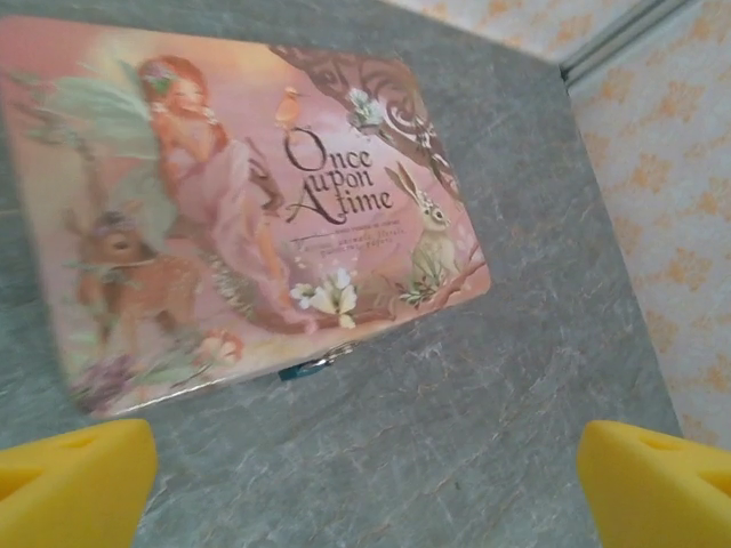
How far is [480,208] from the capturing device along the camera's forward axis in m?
0.45

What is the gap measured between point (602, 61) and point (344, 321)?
65.5 centimetres

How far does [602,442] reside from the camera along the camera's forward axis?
8.5 cm

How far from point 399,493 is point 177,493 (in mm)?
148

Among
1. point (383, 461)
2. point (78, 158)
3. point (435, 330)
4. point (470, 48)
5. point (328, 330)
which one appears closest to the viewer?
point (78, 158)

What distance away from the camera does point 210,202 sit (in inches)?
8.41

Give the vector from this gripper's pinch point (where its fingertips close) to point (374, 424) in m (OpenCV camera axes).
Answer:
(0.009, 0.071, 0.225)

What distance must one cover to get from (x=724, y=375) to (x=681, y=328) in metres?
0.07

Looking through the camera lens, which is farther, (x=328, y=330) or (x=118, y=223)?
(x=328, y=330)

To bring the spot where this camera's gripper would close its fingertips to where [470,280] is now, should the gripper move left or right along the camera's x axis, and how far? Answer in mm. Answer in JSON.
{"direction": "right", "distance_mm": 70}

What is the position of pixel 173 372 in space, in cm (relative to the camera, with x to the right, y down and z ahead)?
(-7.6, 4.0, 18.3)

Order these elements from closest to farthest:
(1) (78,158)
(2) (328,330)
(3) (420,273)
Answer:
1. (1) (78,158)
2. (2) (328,330)
3. (3) (420,273)

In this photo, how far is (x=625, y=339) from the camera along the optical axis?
1.709ft

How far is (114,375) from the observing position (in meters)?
0.17

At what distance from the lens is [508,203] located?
48.1 centimetres

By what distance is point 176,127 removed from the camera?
215 mm

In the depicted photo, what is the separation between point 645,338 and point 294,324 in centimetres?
50.6

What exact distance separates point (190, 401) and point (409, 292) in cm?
14.3

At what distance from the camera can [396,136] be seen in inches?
11.60

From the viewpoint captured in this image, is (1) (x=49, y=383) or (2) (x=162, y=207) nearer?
(2) (x=162, y=207)

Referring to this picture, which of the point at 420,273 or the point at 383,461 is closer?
the point at 420,273

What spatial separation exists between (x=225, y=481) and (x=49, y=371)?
0.366 ft

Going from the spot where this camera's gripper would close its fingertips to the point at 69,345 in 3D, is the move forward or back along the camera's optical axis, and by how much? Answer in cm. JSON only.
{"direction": "forward", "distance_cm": 7.3}

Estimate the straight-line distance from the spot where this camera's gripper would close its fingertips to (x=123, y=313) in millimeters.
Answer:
131

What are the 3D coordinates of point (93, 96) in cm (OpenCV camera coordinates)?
(-11.9, -8.0, 19.9)

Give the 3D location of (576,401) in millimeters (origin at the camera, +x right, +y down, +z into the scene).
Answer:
(214, 125, 440)

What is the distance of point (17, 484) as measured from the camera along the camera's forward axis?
0.234 ft
